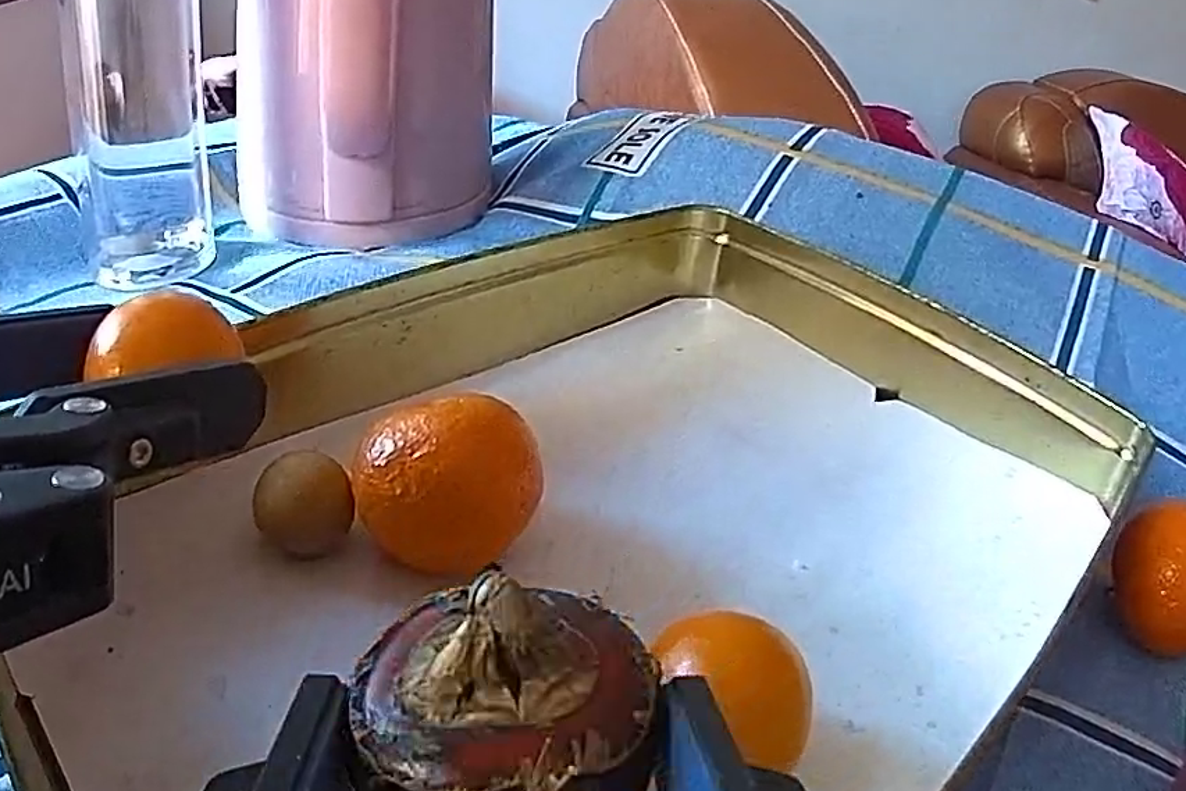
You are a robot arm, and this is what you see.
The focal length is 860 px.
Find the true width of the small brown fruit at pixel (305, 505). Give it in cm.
2.5 cm
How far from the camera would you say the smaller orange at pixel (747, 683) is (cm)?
14.9 cm
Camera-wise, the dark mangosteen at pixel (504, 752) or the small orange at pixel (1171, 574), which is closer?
The dark mangosteen
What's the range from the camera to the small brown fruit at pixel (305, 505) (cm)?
20.4 cm
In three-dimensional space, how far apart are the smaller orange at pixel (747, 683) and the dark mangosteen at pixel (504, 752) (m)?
0.068 m
